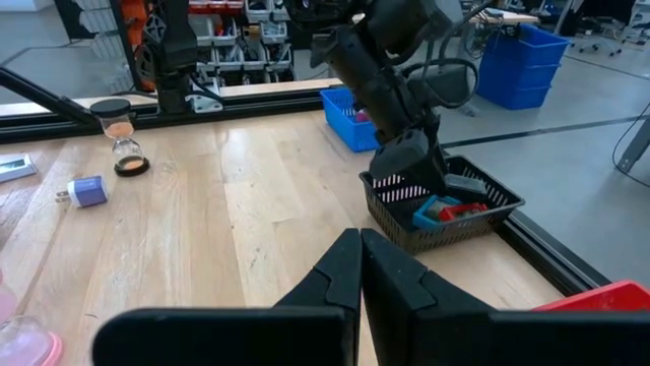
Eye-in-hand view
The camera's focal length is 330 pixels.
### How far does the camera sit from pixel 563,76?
3.693 meters

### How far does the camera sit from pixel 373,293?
0.084 meters

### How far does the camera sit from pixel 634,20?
4.495 meters

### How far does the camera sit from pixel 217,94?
0.645 meters

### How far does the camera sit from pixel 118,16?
2.220 meters

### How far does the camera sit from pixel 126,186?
0.444 meters

